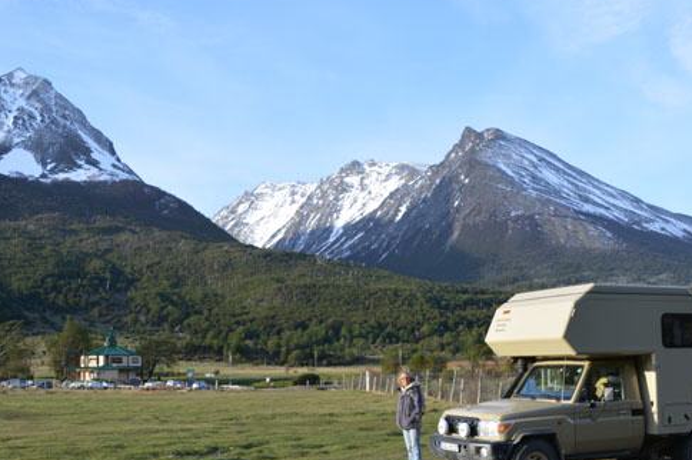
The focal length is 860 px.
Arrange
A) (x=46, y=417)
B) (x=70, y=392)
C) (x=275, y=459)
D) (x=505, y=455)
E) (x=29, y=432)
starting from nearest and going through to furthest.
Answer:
1. (x=505, y=455)
2. (x=275, y=459)
3. (x=29, y=432)
4. (x=46, y=417)
5. (x=70, y=392)

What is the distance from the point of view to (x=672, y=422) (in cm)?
1341

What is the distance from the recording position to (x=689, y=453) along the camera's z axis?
1361cm

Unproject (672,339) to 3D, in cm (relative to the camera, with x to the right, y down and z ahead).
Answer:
(515, 173, 1370)

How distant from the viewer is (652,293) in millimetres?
13605

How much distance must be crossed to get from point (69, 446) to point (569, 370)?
13898 millimetres

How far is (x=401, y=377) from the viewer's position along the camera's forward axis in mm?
14757

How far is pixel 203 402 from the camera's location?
163 feet

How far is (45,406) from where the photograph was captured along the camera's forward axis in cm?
4629

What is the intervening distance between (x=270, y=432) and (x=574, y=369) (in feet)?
46.3

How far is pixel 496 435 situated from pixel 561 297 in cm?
242

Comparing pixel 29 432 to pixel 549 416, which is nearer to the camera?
pixel 549 416

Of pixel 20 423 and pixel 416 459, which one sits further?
pixel 20 423

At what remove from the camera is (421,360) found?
237 ft

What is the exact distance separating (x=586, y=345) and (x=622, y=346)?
27.3 inches

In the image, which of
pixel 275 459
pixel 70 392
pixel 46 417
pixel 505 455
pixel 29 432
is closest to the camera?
pixel 505 455

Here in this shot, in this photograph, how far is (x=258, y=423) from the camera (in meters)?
29.6

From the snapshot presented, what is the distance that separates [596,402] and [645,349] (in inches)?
44.4

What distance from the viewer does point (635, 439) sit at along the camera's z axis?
13.4m

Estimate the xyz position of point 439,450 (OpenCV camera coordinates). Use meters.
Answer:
(1.44, 3.39, 13.15)

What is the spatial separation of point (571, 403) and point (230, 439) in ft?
41.8

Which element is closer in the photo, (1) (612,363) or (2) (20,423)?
(1) (612,363)

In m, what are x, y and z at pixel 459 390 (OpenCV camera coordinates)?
(4.98, 7.06, 37.68)
